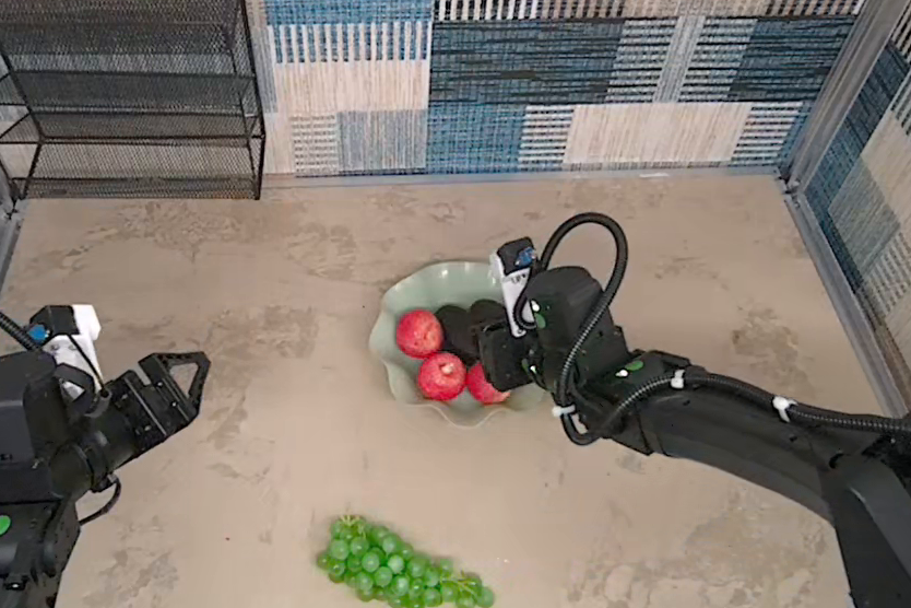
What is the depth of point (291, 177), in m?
1.266
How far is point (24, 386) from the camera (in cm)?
57.0
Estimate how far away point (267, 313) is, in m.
1.086
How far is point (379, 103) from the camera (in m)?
1.172
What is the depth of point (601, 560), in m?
0.878
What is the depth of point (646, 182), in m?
1.233
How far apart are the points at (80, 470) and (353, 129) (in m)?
0.703
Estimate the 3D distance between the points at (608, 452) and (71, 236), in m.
0.779
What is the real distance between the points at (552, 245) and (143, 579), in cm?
54.6
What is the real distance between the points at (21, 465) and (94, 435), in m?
0.084
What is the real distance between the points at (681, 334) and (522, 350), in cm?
39.9
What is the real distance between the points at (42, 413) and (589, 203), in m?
0.850
